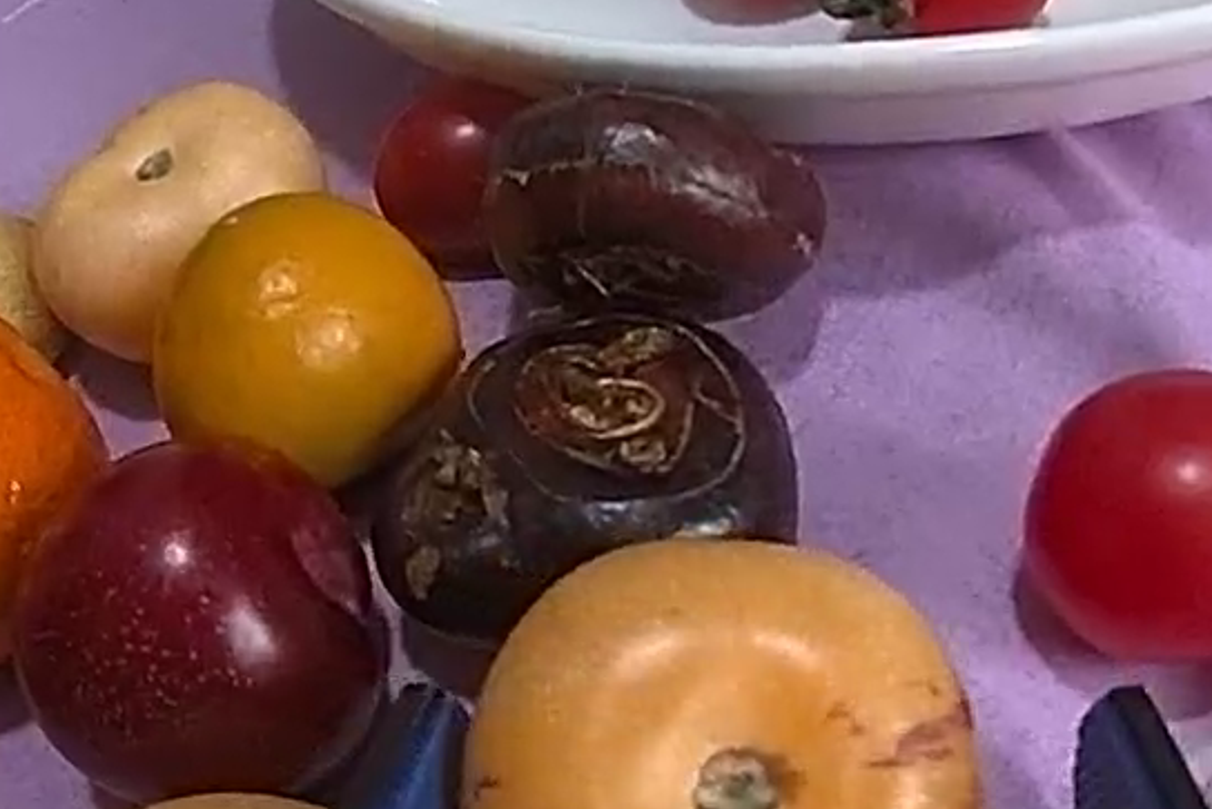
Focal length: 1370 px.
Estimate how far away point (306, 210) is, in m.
0.157
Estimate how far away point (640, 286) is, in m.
0.159
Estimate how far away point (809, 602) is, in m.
0.114
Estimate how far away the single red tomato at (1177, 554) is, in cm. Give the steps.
Actual span ≈ 3.0 cm
Endpoints: (1177, 371), (1177, 667)
Span in the image = 667 − 371 = 296 px
Depth = focal length × actual span ÷ span in the image = 1370 × 3.0 ÷ 296 = 13.9 cm
